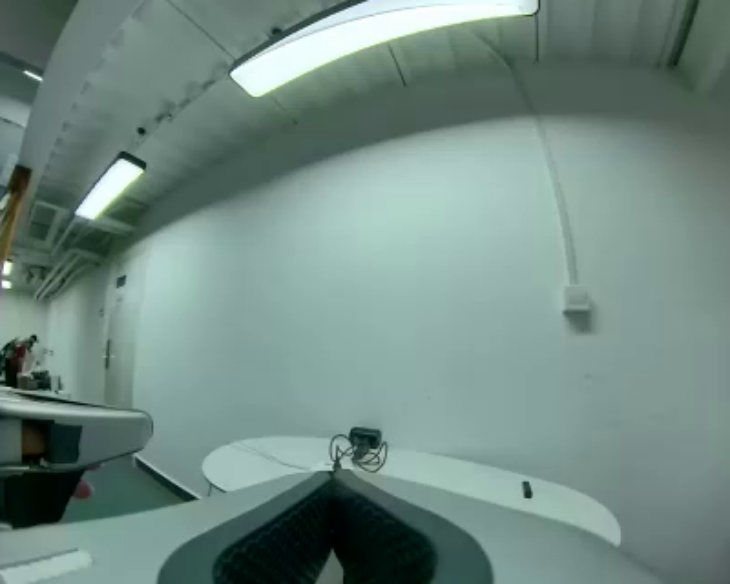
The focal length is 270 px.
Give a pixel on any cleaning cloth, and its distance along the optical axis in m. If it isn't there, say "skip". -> skip
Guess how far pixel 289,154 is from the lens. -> approximately 1.62 meters
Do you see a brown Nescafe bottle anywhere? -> no
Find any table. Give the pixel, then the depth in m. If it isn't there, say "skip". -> 475,488, 0.64 meters
